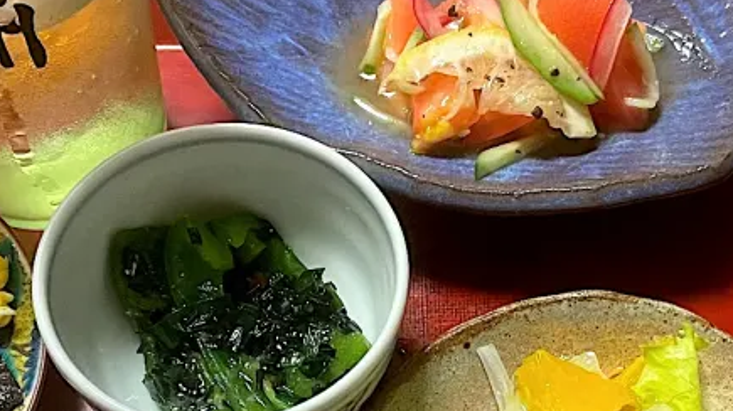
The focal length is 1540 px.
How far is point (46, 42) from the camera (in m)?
0.324
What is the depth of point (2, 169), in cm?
36.0
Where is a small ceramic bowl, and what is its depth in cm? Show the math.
Pixel: (219, 187)
Endpoints: (41, 329), (398, 224)
Span in the image = sqrt((398 - 41)^2 + (329 - 224)^2) = 372 px
Actual span: about 8.3 cm
Depth = focal length * actual span / span in the image = 1540 * 8.3 / 372 = 34.4 cm
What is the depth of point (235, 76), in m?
0.379
